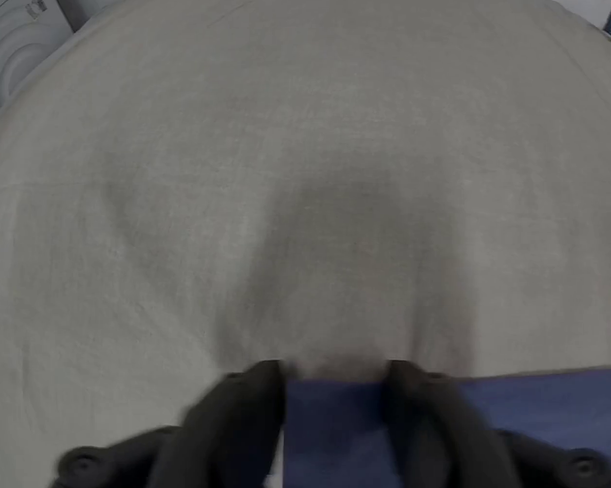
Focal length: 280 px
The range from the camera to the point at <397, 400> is 88 mm.
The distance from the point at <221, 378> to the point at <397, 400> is 75 mm.
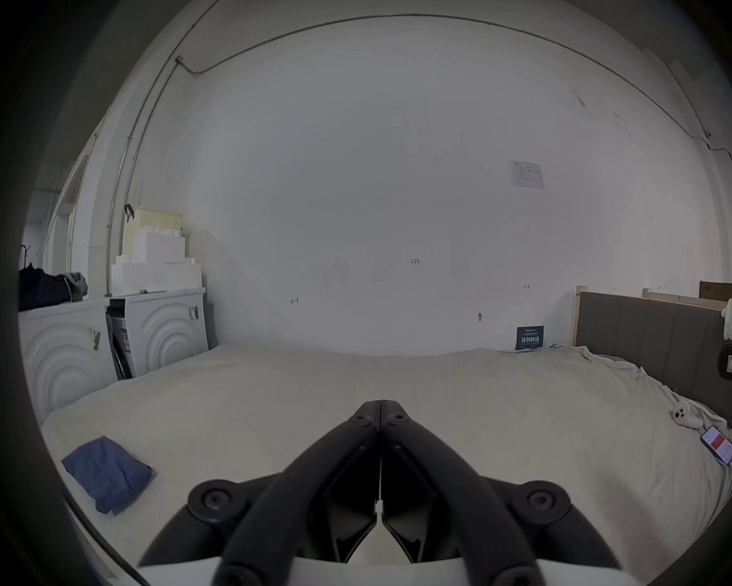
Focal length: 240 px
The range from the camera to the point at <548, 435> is 372 mm.
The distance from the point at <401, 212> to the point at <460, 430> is 990 mm.
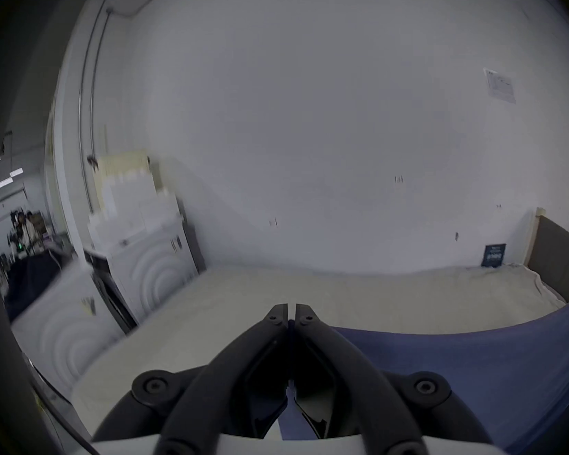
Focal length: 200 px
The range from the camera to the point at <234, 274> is 1078 mm.
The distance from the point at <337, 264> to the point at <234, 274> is 575 mm.
